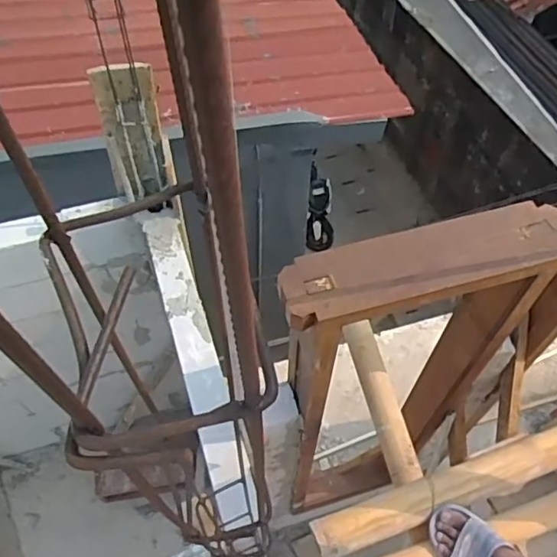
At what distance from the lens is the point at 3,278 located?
64.51 inches

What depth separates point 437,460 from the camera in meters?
2.111

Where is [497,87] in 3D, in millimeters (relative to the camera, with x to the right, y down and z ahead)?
(235, -205, 593)

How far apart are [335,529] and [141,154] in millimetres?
1092

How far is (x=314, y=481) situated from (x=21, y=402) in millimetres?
1251

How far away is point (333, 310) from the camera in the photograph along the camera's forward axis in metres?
0.940

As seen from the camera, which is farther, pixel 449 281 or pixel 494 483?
pixel 494 483

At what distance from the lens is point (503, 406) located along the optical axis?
1.595 metres

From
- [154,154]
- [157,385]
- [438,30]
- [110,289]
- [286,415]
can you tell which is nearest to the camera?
[438,30]

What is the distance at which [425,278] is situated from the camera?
3.150 ft

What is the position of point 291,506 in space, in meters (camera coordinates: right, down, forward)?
(0.050, 0.846, 2.051)

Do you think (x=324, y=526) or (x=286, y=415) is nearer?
(x=324, y=526)

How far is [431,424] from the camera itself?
1567 mm

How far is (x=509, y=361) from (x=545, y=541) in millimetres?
441

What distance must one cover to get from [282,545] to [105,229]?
1.675 meters

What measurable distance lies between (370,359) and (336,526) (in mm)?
402

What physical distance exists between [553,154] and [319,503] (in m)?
1.848

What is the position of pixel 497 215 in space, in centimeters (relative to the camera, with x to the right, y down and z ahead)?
(41.6, -12.0, 104.7)

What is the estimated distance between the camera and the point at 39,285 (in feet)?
5.828

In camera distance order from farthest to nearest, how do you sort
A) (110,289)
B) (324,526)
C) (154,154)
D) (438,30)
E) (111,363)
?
1. (111,363)
2. (110,289)
3. (154,154)
4. (324,526)
5. (438,30)

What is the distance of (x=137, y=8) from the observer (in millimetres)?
1136

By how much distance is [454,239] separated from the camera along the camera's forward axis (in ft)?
3.362

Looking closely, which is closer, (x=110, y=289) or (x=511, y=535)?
(x=511, y=535)
